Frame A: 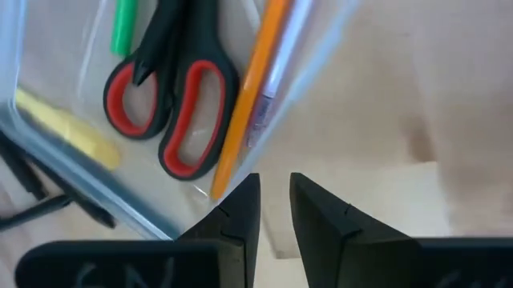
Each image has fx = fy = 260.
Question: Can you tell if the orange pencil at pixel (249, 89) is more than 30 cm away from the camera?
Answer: Nope

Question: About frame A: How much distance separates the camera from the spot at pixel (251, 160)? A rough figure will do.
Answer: The spot at pixel (251, 160) sits about 14 cm away.

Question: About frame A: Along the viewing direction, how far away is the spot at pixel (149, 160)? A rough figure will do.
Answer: 16 cm from the camera.

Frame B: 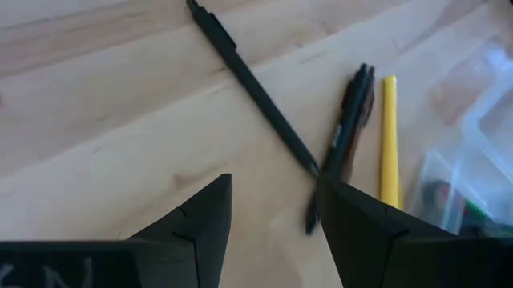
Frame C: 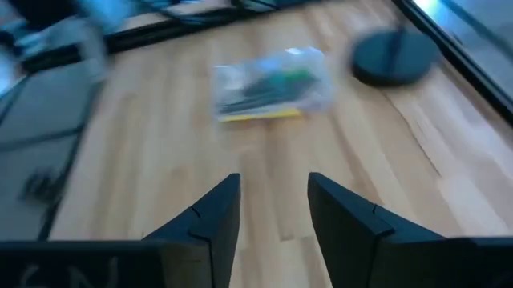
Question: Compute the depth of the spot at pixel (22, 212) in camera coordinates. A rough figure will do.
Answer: It's 45 cm away.

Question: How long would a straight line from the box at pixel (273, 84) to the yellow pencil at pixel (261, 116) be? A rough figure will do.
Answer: Roughly 8 cm.

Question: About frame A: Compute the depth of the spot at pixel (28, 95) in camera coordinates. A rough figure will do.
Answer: Roughly 18 cm from the viewpoint.

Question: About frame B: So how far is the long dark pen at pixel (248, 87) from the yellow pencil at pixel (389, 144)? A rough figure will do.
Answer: Just about 12 cm.

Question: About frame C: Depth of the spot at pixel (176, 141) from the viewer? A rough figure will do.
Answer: Roughly 47 cm from the viewpoint.

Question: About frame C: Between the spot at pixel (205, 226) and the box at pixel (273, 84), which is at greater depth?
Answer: Probably the box at pixel (273, 84).

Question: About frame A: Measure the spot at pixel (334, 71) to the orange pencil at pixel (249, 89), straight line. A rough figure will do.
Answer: Around 4 cm, point to point.

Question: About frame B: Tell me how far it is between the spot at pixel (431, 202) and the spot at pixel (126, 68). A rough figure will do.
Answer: 25 cm

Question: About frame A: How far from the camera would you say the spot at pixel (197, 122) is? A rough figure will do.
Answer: Estimated at 14 cm.

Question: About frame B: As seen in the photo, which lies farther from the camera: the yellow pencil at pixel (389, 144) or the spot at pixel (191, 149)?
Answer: The yellow pencil at pixel (389, 144) is further.

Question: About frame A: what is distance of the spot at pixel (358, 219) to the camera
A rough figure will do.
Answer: About 7 cm.

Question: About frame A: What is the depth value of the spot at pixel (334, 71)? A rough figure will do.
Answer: Depth: 11 cm.

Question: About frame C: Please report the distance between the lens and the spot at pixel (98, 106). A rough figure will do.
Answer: I'd estimate 57 cm.

